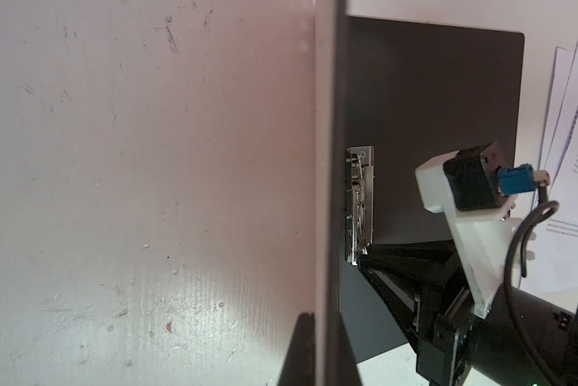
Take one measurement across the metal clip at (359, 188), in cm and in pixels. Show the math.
True size ≈ 9.2 cm
Endpoints: (358, 257), (360, 146)
Size in the image = √((360 - 358)² + (257 - 146)²) = 111 px
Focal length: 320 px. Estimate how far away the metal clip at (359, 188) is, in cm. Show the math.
Distance from the camera = focal length · true size / size in the image = 320 · 9.2 / 111 = 26.5 cm
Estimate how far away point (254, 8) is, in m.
0.238
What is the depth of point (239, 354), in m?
0.270
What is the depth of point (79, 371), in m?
0.223
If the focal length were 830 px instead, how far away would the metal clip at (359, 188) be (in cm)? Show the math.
Distance from the camera = focal length · true size / size in the image = 830 · 9.2 / 111 = 68.8 cm
